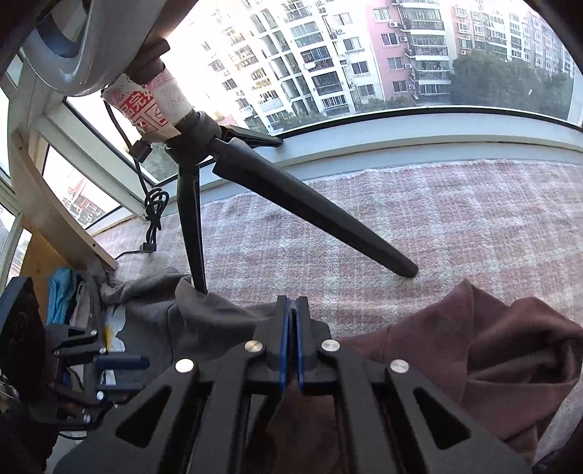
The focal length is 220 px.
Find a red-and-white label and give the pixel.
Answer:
(149, 106)

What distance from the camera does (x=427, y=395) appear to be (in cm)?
5.1

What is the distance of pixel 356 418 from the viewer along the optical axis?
0.046 m

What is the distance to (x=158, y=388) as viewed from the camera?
2.06 inches
